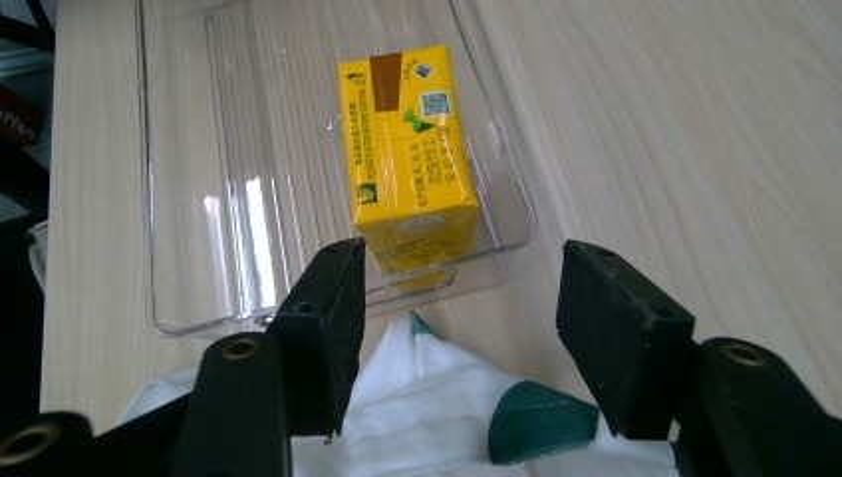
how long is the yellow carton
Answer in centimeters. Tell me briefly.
It measures roughly 7.8 cm.
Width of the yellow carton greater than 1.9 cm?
yep
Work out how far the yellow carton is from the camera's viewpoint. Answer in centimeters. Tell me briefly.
The yellow carton sits about 13.5 cm away.
